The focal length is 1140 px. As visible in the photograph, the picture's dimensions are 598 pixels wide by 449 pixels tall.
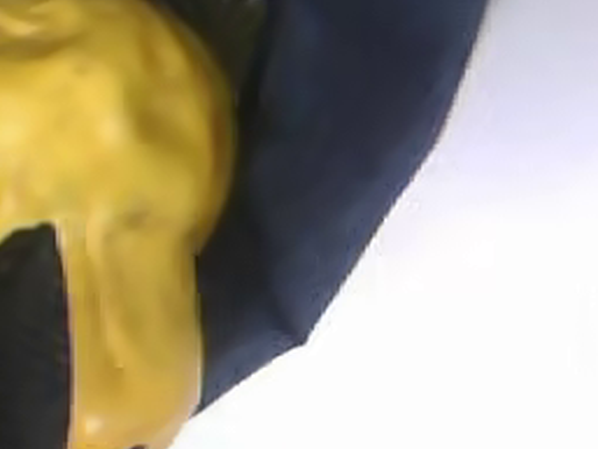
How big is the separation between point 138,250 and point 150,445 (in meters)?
0.034

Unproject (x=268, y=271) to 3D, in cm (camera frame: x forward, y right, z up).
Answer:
(24.2, -0.6, -0.9)

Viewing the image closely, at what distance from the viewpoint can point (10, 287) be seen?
0.341ft

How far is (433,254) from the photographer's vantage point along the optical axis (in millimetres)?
293

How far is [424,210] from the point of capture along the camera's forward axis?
0.959 feet

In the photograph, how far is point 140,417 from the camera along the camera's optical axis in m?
0.204

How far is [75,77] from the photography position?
20.0 centimetres

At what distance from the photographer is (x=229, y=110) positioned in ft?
0.750

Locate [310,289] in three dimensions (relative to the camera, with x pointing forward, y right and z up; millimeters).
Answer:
(245, 3, -14)

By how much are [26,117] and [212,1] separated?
63mm

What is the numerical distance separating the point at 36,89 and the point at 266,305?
0.234 ft

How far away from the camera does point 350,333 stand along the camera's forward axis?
29.9cm

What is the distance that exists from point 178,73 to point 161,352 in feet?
0.164

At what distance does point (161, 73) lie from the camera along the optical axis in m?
0.208

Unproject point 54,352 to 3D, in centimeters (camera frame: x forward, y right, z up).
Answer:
(11.7, -2.4, -1.2)

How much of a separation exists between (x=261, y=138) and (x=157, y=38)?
1.51 inches

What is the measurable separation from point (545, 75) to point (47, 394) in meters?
0.196

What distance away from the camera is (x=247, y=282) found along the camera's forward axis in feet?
0.794
